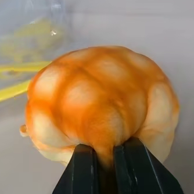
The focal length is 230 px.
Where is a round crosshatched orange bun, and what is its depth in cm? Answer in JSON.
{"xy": [100, 99], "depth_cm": 8.0}
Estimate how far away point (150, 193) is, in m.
0.062
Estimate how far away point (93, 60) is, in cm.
9.1
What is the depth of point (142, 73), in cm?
9.4
